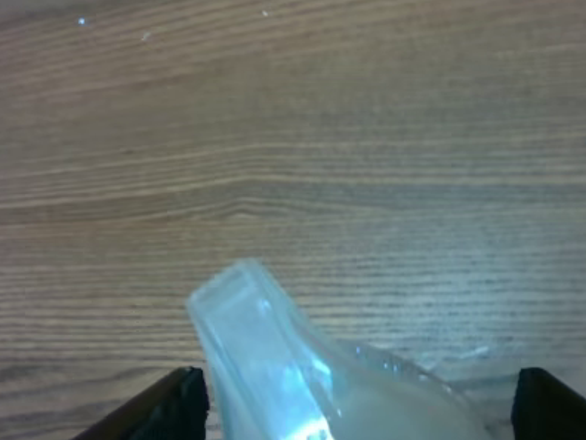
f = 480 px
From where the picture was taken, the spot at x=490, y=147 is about 240mm away.
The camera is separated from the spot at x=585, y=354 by 194mm.
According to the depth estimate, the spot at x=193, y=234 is 274mm from the camera.
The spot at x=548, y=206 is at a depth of 220mm.
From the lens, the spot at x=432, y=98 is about 260mm away.
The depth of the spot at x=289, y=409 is 215mm.
